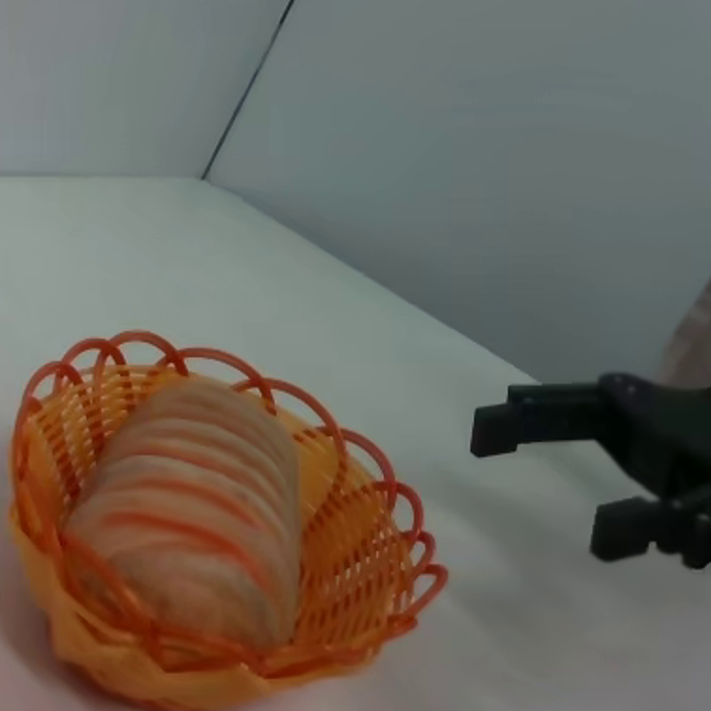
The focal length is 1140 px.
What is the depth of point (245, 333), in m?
0.618
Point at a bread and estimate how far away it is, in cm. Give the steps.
Pixel: (187, 506)
Opposite edges: (92, 475), (299, 534)
Size in the image = sqrt((299 - 92)^2 + (534 - 475)^2) = 215 px
True size: about 6.6 cm
Distance = focal length * true size / size in the image = 1140 * 6.6 / 215 = 35.0 cm
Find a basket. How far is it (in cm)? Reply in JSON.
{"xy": [367, 578], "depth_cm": 36.7}
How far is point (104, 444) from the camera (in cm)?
37.5
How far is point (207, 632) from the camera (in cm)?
29.8
